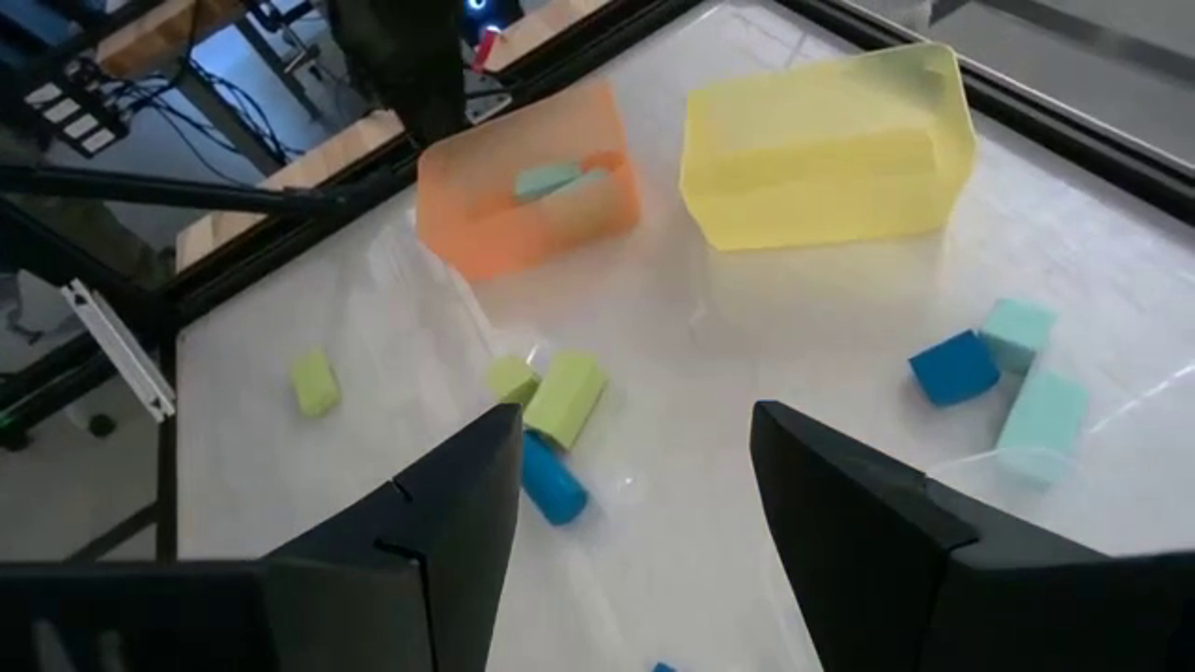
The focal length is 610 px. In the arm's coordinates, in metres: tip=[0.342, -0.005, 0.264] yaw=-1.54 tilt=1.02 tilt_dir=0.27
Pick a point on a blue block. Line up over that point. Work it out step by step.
Blue block: pixel (956, 372)
Where the gripper would land: (800, 650)
Gap right in the image ~ 0.114 m
Gap up in the image ~ 0.134 m
Image right, in the arm's axes = (cos(yaw), sin(yaw)) = (cos(-1.54), sin(-1.54)) = (0.031, -1.000)
Image up, in the arm's axes = (-sin(yaw), cos(yaw)) = (1.000, 0.031)
Move = gap right * image right + gap up * image up = 0.114 * (0.031, -1.000) + 0.134 * (1.000, 0.031) = (0.138, -0.110) m
Target = tip + move = (0.342, -0.005) + (0.138, -0.110) = (0.480, -0.115) m
Length of the move = sqrt(0.138**2 + (-0.110)**2) = 0.176 m
Lined up before the move (within 0.02 m)? 0.176 >= 0.02, so no
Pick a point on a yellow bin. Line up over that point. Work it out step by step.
Yellow bin: pixel (828, 159)
Where the gripper would land: (800, 650)
Gap right in the image ~ 0.087 m
Gap up in the image ~ 0.345 m
Image right, in the arm's axes = (cos(yaw), sin(yaw)) = (cos(-1.54), sin(-1.54)) = (0.031, -1.000)
Image up, in the arm's axes = (-sin(yaw), cos(yaw)) = (1.000, 0.031)
Move = gap right * image right + gap up * image up = 0.087 * (0.031, -1.000) + 0.345 * (1.000, 0.031) = (0.348, -0.076) m
Target = tip + move = (0.342, -0.005) + (0.348, -0.076) = (0.690, -0.081) m
Length of the move = sqrt(0.348**2 + (-0.076)**2) = 0.356 m
Lined up before the move (within 0.02 m)? 0.356 >= 0.02, so no
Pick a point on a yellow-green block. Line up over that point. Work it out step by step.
Yellow-green block: pixel (562, 404)
Where the gripper would land: (800, 650)
Gap right in the image ~ -0.123 m
Gap up in the image ~ 0.151 m
Image right, in the arm's axes = (cos(yaw), sin(yaw)) = (cos(-1.54), sin(-1.54)) = (0.031, -1.000)
Image up, in the arm's axes = (-sin(yaw), cos(yaw)) = (1.000, 0.031)
Move = gap right * image right + gap up * image up = -0.123 * (0.031, -1.000) + 0.151 * (1.000, 0.031) = (0.147, 0.128) m
Target = tip + move = (0.342, -0.005) + (0.147, 0.128) = (0.489, 0.123) m
Length of the move = sqrt(0.147**2 + 0.128**2) = 0.195 m
Lined up before the move (within 0.02 m)? 0.195 >= 0.02, so no
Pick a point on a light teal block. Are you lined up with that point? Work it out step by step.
Light teal block: pixel (1018, 323)
Where the gripper would land: (800, 650)
Gap right in the image ~ 0.151 m
Gap up in the image ~ 0.152 m
Image right, in the arm's axes = (cos(yaw), sin(yaw)) = (cos(-1.54), sin(-1.54)) = (0.031, -1.000)
Image up, in the arm's axes = (-sin(yaw), cos(yaw)) = (1.000, 0.031)
Move = gap right * image right + gap up * image up = 0.151 * (0.031, -1.000) + 0.152 * (1.000, 0.031) = (0.157, -0.146) m
Target = tip + move = (0.342, -0.005) + (0.157, -0.146) = (0.499, -0.151) m
Length of the move = sqrt(0.157**2 + (-0.146)**2) = 0.214 m
Lined up (within 0.02 m)? 0.214 >= 0.02, so no
